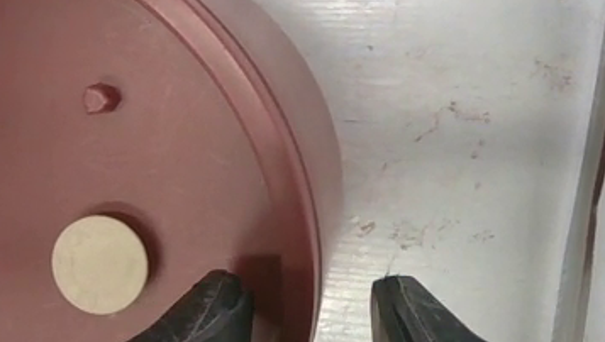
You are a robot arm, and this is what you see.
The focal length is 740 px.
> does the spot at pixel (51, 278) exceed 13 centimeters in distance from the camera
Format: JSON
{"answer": true}
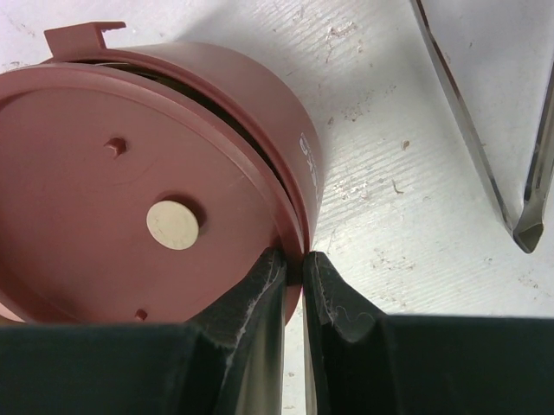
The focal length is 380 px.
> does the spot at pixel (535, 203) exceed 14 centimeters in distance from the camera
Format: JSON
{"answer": true}
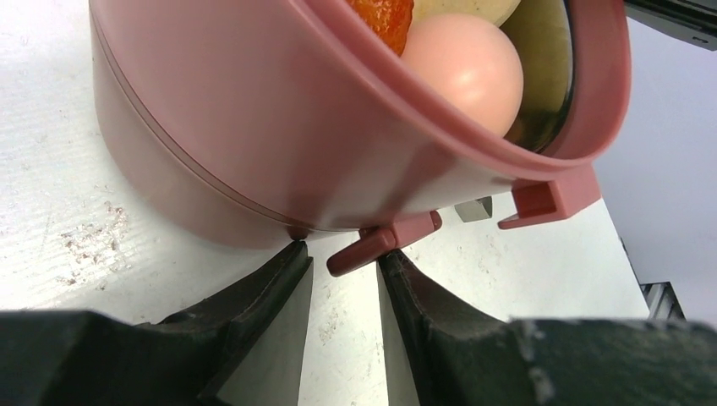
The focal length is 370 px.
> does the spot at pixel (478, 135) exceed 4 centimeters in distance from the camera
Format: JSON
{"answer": true}
